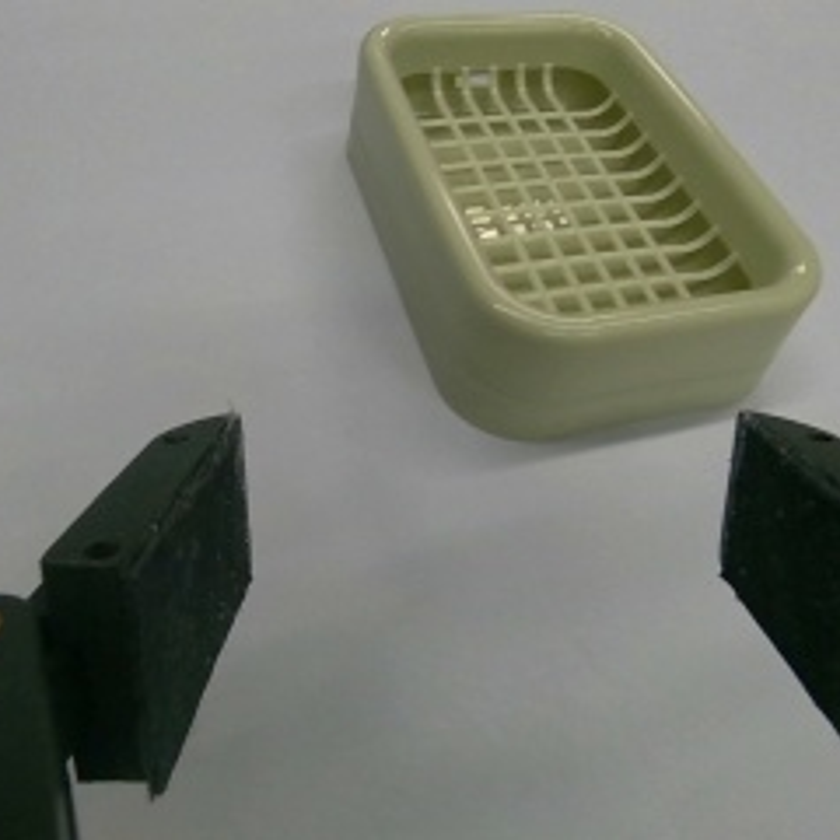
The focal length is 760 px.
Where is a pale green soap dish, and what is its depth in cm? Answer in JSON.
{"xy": [603, 257], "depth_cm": 18.5}
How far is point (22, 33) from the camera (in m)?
0.244
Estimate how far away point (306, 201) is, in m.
0.211
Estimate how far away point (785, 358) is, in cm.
19.7
